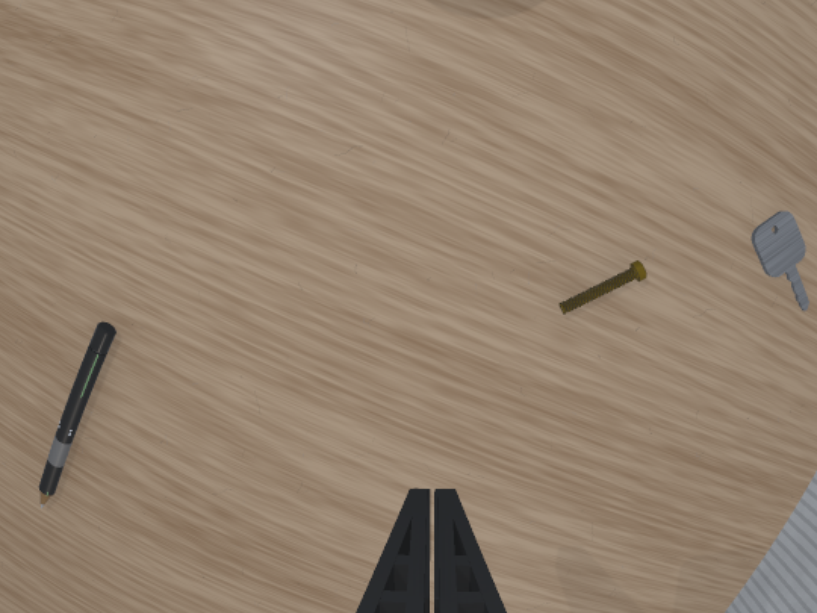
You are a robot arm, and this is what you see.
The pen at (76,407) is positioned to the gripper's left.
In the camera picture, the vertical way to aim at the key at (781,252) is up.
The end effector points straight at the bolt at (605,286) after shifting 76 mm right and 24 mm up.
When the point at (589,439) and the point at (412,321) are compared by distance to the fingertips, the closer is the point at (412,321).
